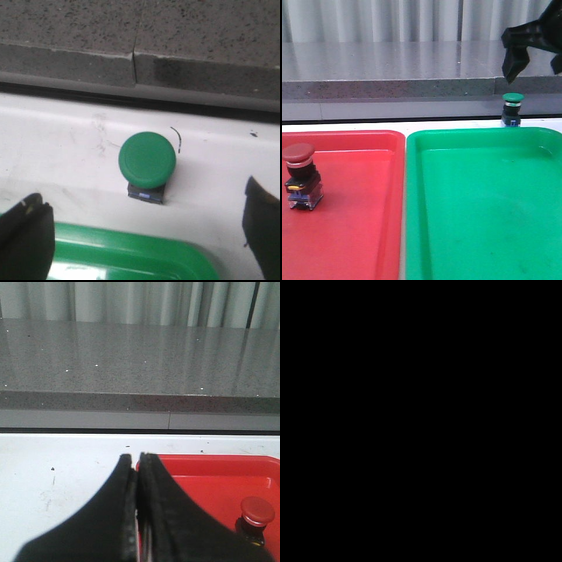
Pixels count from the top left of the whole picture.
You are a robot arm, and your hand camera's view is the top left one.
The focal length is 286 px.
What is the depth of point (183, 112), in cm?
28.4
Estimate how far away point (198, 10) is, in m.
0.212
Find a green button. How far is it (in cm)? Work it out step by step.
Pixel: (147, 160)
Edges: (118, 159), (175, 159)
Size in the image = 175 - 118 = 57 px
Actual size ~ 3.8 cm
Depth = focal length * actual size / size in the image = 286 * 3.8 / 57 = 19.1 cm
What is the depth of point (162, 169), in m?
0.185
